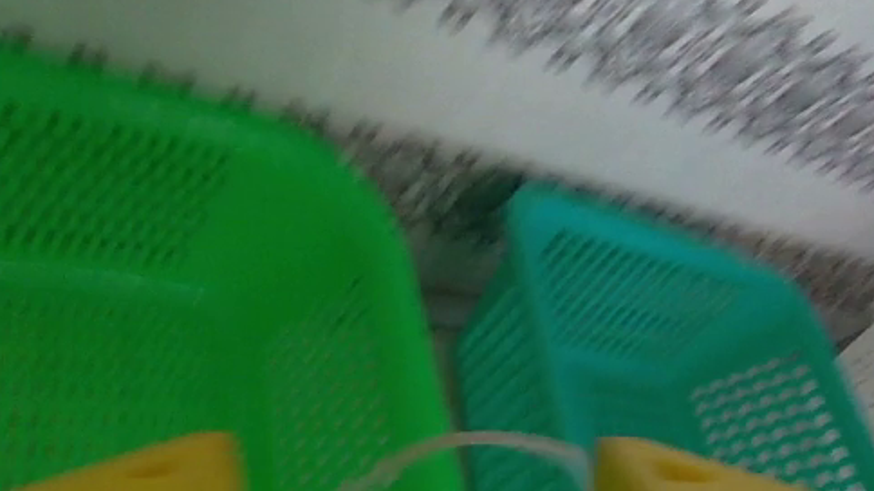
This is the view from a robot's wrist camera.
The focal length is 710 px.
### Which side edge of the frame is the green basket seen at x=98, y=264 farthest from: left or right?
right

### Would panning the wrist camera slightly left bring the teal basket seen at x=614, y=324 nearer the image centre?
no

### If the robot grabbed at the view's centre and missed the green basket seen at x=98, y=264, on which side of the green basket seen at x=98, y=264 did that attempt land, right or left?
right

